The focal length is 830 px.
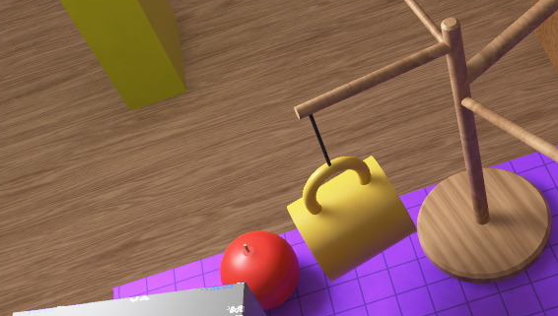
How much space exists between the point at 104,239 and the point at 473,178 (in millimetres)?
1324

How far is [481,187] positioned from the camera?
67.3 cm

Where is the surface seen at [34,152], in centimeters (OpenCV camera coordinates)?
(-60.8, -1.5, 210.2)

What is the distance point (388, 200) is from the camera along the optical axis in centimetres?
60.9

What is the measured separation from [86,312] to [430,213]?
330mm

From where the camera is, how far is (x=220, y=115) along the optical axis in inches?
78.70

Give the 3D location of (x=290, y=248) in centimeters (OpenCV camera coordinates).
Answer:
(1.0, 7.9, 71.9)

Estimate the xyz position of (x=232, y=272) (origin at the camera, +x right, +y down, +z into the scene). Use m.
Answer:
(-0.039, 0.097, 0.703)

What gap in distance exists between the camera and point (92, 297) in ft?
5.801

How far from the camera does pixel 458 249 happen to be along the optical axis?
2.313ft

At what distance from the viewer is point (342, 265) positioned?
0.621 m

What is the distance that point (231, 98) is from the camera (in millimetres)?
2024

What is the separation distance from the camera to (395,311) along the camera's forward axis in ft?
2.302

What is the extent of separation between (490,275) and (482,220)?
51 mm

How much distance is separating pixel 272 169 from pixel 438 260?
1.154 m

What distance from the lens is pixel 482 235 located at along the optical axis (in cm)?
70.7
